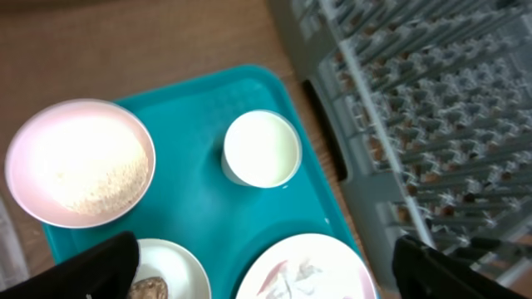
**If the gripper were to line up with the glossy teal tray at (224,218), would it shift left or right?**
My answer: left.

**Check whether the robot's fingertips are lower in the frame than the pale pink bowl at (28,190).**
Yes.

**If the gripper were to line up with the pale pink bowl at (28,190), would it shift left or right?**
My answer: left.

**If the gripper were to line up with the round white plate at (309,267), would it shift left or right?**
My answer: right.

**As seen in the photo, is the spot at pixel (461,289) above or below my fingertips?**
In the photo, the spot at pixel (461,289) is below the fingertips.

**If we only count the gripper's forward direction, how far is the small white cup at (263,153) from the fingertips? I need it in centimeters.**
It's 18 cm.

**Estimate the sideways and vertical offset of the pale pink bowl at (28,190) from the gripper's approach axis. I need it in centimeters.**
You'd move 21 cm left and 6 cm down.

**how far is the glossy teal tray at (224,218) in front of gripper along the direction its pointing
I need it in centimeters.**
It's 18 cm.

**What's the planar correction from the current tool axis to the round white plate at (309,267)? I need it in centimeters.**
Move 5 cm right and 19 cm down.

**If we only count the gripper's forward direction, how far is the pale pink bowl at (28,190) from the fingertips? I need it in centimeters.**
13 cm forward.

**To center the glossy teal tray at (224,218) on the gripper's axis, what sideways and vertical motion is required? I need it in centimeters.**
You'd move 5 cm left and 14 cm down.

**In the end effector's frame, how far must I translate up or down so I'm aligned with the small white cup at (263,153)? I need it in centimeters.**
Move the gripper 5 cm down.

